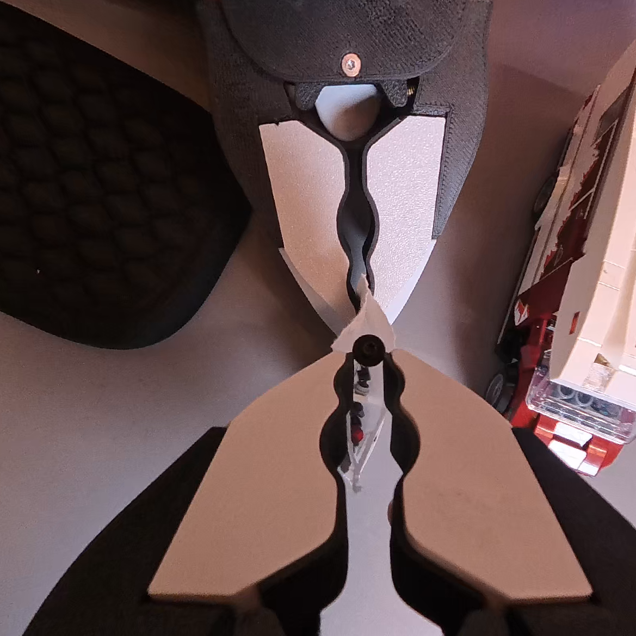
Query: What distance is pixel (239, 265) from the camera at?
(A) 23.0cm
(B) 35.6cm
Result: A
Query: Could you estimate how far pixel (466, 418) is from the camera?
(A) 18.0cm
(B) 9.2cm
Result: B
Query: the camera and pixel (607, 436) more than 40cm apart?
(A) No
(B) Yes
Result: A
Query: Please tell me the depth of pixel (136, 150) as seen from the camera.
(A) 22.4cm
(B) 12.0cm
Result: A
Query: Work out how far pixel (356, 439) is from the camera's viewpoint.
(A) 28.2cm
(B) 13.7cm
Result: B
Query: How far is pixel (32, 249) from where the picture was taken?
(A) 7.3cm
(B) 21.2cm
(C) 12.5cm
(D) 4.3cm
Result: B
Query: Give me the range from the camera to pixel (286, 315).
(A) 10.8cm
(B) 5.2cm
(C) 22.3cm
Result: C
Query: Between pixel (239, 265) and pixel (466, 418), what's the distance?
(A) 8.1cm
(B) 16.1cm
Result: B
